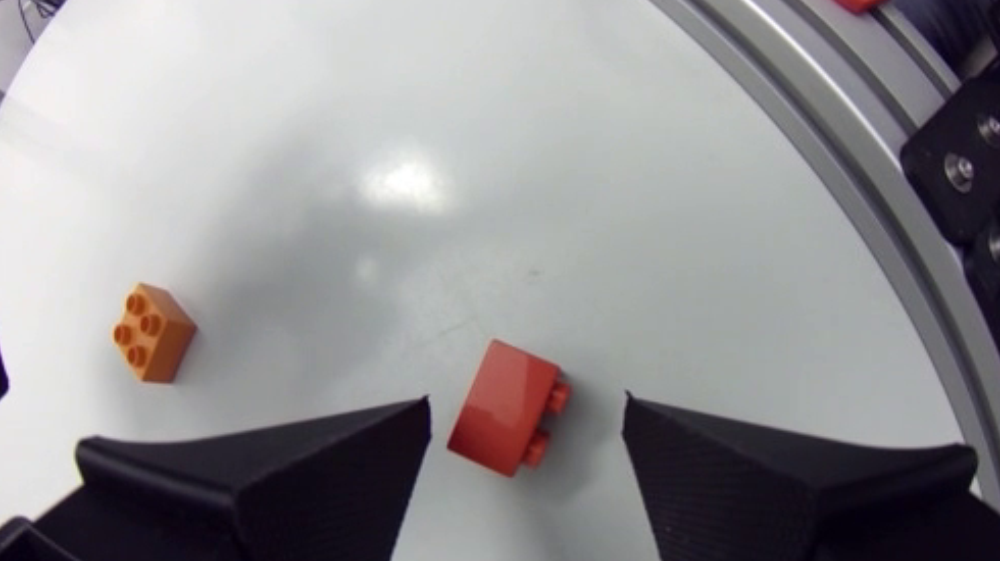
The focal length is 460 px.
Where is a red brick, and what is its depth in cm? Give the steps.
Pixel: (503, 398)
Edges: (467, 392), (544, 425)
Size in pixels = sqrt((544 - 467)^2 + (425 - 392)^2) = 84 px
Physical size ≈ 2.1 cm
Depth = focal length * physical size / size in pixels = 460 * 2.1 / 84 = 11.5 cm
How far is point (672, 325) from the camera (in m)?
0.14
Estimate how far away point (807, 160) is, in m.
0.15
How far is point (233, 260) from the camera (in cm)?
16.7
